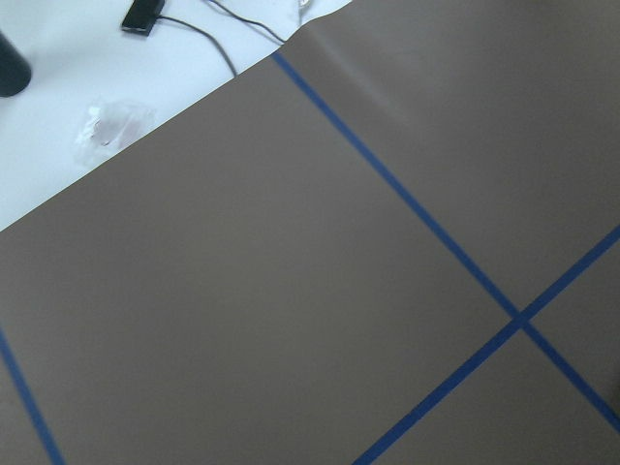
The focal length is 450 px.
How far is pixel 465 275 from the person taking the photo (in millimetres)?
424

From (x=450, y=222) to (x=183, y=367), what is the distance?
0.29 m

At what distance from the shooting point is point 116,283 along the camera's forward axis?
448mm

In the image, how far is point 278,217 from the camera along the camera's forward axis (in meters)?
0.46

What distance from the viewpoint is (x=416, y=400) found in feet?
1.28

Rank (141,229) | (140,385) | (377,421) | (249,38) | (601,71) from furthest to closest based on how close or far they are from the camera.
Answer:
(249,38) → (601,71) → (141,229) → (140,385) → (377,421)

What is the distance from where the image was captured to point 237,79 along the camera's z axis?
0.53m

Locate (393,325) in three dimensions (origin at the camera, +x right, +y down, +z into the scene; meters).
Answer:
(0.078, 0.085, 0.417)

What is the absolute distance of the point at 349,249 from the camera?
444 millimetres

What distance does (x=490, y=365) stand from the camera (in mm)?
395

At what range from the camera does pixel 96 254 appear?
1.510ft

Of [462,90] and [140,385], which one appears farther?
[462,90]

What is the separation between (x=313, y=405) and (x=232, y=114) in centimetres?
31.8

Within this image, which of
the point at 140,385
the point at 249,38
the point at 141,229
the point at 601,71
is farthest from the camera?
the point at 249,38

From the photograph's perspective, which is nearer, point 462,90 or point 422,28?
point 462,90

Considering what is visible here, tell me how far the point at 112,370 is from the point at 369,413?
0.24 metres

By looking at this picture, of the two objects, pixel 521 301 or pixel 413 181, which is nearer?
pixel 521 301

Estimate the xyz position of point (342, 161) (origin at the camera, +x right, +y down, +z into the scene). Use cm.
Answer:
(3.4, -7.8, 47.9)

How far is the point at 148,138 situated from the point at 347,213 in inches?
9.32

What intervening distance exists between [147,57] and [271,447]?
1.706 feet

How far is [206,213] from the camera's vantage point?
467 mm

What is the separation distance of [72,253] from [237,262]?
173 mm

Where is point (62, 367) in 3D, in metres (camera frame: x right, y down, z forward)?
(-0.233, 0.125, 0.422)
